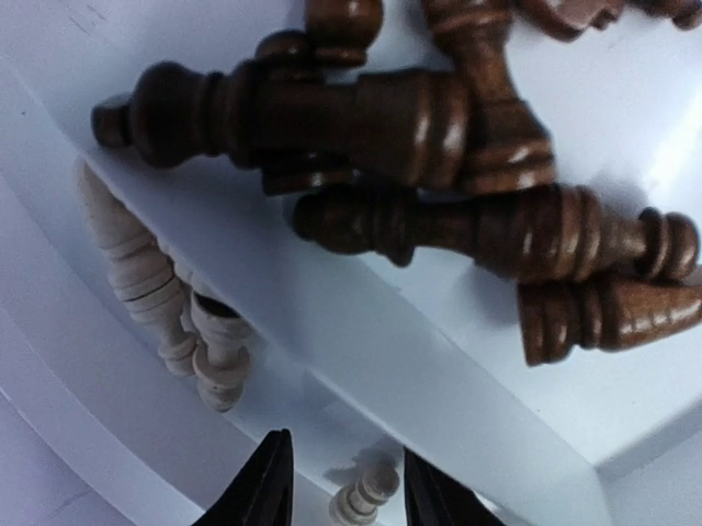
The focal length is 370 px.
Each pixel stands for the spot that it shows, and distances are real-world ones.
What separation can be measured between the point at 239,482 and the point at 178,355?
39 millimetres

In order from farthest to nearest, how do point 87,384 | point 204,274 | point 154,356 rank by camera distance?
point 154,356 > point 87,384 > point 204,274

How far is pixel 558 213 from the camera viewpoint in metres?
0.05

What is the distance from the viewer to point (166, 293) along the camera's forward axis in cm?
8.4

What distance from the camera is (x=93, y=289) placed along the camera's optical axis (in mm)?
107

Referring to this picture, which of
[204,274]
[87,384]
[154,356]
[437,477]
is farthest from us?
[154,356]

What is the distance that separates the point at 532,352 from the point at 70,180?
0.13m

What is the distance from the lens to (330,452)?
0.341 feet

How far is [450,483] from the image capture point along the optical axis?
65 millimetres

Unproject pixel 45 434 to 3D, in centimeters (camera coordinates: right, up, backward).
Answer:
(-13.8, -8.1, -11.9)

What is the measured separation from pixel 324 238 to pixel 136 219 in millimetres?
46

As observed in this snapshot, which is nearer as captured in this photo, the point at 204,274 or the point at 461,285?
the point at 204,274

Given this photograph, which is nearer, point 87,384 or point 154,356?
point 87,384

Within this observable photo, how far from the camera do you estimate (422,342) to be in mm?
69

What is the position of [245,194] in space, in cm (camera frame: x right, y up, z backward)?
(-1.9, 1.1, -6.5)

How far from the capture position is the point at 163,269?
8.3 centimetres

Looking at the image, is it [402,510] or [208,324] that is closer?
[208,324]

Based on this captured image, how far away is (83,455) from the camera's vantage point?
0.413 feet

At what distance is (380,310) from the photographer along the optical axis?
0.07 metres

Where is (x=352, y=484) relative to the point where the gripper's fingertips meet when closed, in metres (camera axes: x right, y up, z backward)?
(0.001, -0.022, -0.012)

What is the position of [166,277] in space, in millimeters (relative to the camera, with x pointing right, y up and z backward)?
(-44, -5, -84)

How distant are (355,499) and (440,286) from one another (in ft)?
0.26

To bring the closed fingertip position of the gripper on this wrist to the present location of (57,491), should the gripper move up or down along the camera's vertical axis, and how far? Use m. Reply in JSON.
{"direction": "down", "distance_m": 0.217}

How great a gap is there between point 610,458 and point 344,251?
3.78 inches

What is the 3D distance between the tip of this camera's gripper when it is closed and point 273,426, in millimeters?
26

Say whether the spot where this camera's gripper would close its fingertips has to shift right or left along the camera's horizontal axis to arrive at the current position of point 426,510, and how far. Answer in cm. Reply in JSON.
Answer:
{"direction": "right", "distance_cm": 1.7}

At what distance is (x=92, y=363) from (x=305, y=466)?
0.08m
